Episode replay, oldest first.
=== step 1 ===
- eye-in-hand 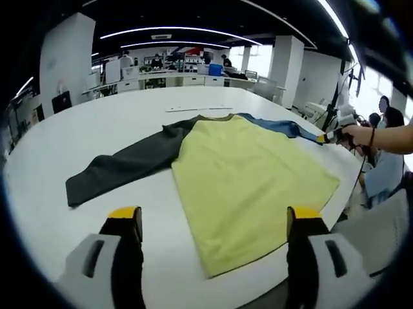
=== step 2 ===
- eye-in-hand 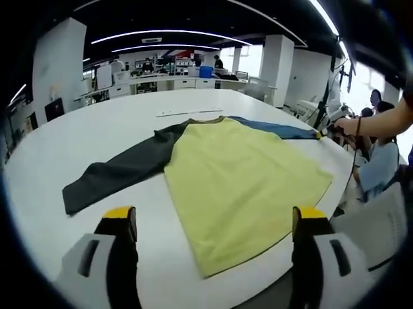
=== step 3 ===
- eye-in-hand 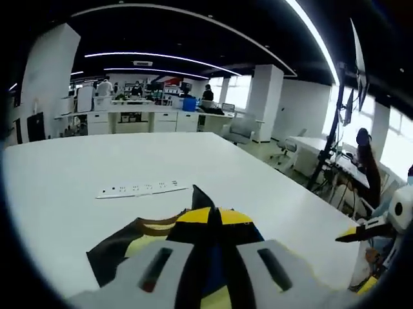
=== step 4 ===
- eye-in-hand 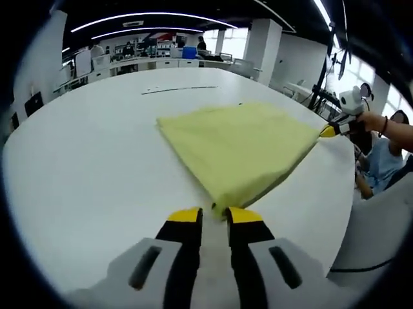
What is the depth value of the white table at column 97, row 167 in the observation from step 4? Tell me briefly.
Roughly 15.2 centimeters.
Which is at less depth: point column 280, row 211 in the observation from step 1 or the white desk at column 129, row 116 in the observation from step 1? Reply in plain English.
Looks like point column 280, row 211 in the observation from step 1.
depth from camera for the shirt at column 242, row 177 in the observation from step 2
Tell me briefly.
25.4 centimeters from the camera.
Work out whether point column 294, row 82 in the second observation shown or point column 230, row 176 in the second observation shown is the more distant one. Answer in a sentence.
Point column 294, row 82 in the second observation shown is the more distant one.
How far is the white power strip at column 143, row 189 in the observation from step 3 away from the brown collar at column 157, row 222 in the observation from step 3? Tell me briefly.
About 13.3 centimeters.
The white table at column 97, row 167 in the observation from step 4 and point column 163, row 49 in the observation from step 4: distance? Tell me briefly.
Estimated: 607.0 centimeters.
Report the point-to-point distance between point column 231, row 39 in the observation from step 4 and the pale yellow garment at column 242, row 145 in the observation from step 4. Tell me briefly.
606.0 centimeters
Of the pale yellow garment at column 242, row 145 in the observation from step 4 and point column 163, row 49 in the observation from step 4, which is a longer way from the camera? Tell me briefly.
Probably point column 163, row 49 in the observation from step 4.
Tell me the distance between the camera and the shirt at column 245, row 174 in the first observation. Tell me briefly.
Maybe 24.9 centimeters.
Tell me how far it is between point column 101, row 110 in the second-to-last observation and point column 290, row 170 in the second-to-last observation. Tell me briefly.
About 357.7 centimeters, straight-line.
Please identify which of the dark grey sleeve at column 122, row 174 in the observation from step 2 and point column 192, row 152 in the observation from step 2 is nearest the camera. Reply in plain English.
Going with the dark grey sleeve at column 122, row 174 in the observation from step 2.
